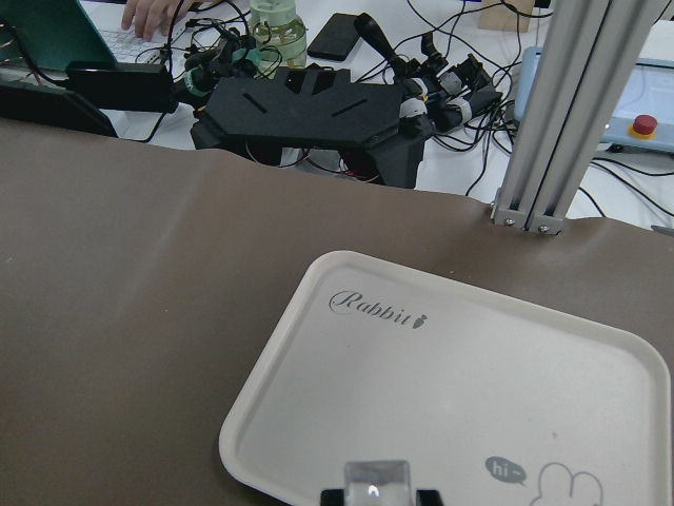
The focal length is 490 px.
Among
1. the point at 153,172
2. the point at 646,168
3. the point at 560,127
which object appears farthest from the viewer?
the point at 646,168

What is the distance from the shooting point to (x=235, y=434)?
371 mm

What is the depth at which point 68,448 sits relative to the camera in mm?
374

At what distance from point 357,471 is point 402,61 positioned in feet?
2.454

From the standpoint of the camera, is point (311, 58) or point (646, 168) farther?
point (311, 58)

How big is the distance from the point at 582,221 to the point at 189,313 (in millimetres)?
392

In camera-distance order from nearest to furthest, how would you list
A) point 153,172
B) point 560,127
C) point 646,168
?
point 560,127
point 153,172
point 646,168

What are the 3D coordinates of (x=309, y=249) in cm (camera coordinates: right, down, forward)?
(-2.9, -0.2, 48.6)

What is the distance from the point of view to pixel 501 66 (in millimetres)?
851

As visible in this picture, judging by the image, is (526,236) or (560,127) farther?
(526,236)

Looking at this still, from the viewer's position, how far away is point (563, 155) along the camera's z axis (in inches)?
16.15

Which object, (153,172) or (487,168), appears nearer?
(153,172)

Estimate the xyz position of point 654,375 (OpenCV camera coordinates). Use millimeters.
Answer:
(249, 98, 383)

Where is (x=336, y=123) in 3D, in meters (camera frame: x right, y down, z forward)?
(-0.002, -0.151, 0.576)

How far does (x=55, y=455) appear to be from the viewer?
371mm

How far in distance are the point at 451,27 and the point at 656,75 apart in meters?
0.368

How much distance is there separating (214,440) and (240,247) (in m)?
0.190

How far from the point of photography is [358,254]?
0.466 meters

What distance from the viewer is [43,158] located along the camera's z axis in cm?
59.5

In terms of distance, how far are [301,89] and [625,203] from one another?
1.482 ft

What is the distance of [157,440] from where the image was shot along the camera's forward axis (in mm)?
376

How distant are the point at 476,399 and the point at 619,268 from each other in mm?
197

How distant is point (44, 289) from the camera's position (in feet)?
1.543
